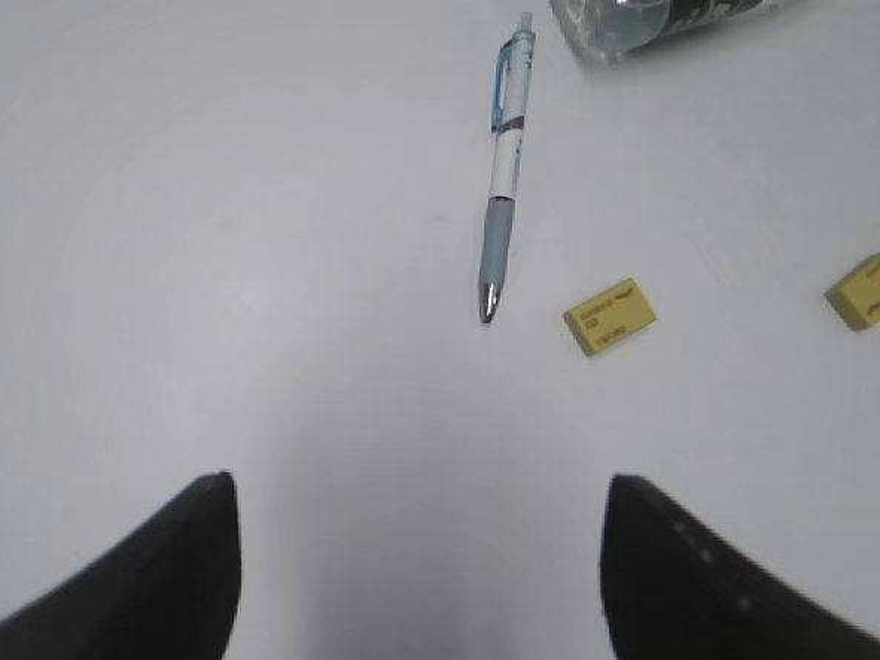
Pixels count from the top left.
The left/right displacement of the blue pen relative to the tool tip is 0.040 meters to the right.
The arm's lateral step to align the jaws with the yellow eraser is 0.082 meters to the right.
In my own camera frame, to point at the blue pen I have to go up.
The fingertips would come level with the yellow eraser after a forward move of 0.185 meters.
